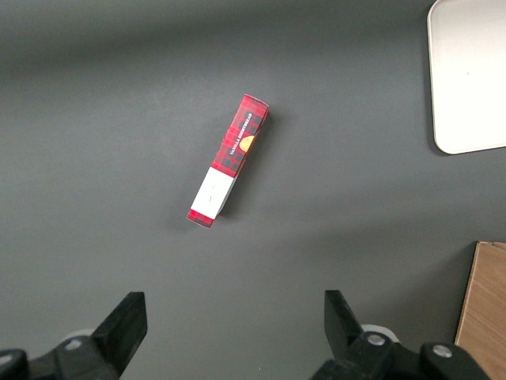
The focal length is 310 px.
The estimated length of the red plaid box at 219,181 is 8.4 in.
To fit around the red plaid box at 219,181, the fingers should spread 1.6 in.
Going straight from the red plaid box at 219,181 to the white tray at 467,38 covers 18.8 in.
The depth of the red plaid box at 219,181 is 18.3 in.
